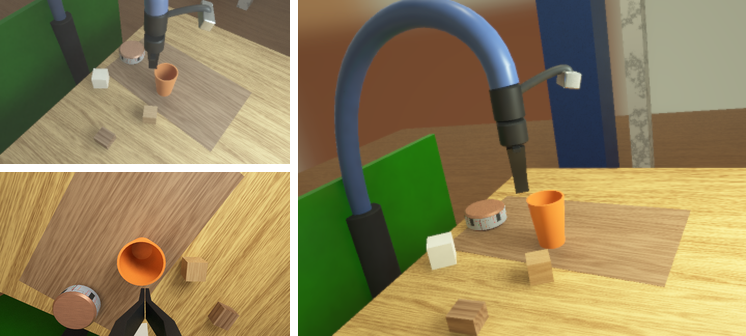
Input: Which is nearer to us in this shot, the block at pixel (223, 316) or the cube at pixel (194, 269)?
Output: The cube.
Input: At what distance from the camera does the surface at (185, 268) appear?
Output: 10.1 inches.
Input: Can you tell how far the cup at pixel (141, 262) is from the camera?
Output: 10.3 inches.
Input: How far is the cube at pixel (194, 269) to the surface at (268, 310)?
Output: 8.8 inches.
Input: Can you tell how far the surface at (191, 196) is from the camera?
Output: 9.8 inches.
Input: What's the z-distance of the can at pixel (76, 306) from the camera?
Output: 10.4 inches.
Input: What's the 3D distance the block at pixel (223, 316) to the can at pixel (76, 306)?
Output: 11.4 inches.
